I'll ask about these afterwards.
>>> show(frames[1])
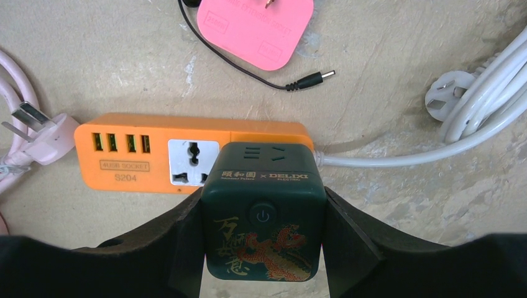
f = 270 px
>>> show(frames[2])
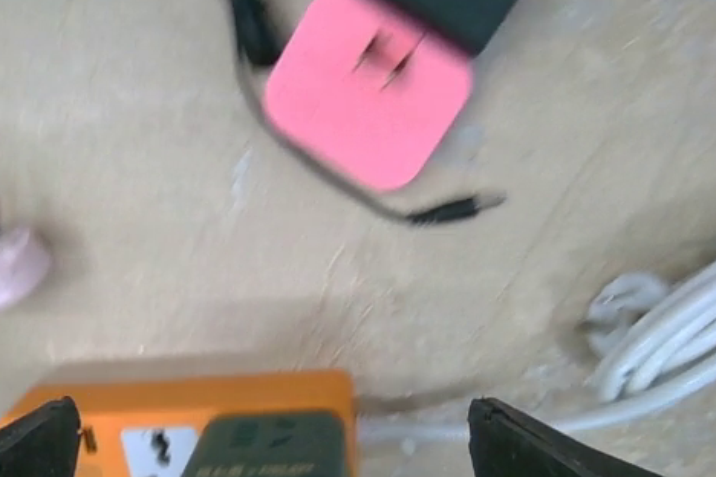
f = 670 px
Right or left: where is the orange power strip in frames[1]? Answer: left
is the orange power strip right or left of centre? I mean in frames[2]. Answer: left
